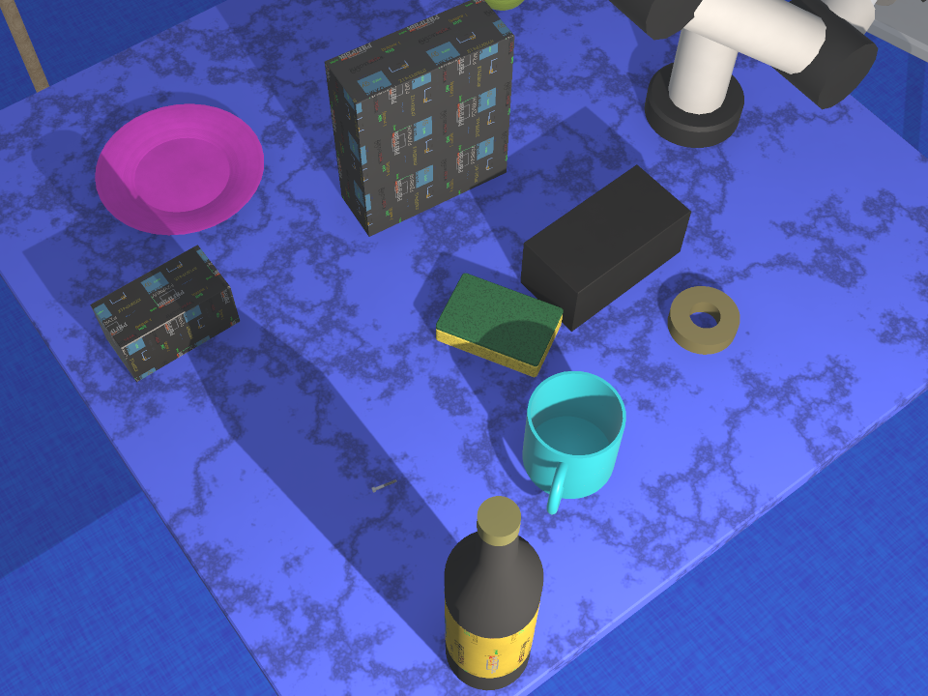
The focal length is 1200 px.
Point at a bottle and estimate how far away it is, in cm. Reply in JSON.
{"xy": [492, 598], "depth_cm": 87.8}
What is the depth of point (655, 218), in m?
1.228
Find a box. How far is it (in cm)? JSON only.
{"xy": [604, 246], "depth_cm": 121.0}
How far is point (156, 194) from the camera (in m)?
1.325
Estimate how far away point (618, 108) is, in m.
1.401
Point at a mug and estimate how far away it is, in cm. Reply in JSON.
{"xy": [573, 429], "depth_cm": 118.1}
